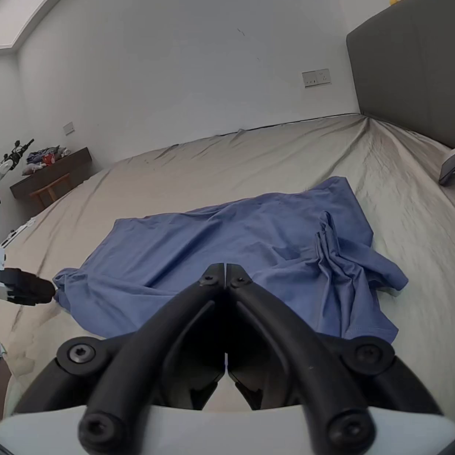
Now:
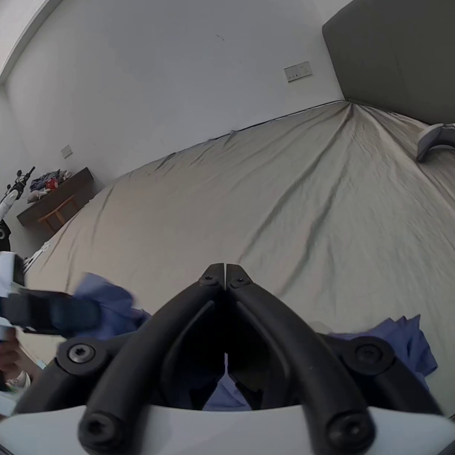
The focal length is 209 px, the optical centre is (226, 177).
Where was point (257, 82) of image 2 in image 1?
[273, 83]
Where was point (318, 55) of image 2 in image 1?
[339, 64]
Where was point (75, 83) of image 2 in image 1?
[87, 60]
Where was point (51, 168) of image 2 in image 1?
[50, 143]
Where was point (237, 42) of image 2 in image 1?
[258, 40]
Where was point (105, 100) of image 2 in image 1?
[114, 81]
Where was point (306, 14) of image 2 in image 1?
[332, 21]
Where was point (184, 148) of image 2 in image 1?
[188, 141]
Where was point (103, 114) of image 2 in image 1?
[110, 95]
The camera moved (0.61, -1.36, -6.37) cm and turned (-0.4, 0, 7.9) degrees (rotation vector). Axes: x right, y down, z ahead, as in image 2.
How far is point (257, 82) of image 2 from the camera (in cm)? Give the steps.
Match in image 1: (273, 83)
Lens distortion: too large to triangulate
Estimated depth ≈ 126.8 cm
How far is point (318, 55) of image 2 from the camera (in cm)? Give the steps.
Match in image 1: (339, 64)
Lens distortion: too large to triangulate
Estimated depth ≈ 111.8 cm
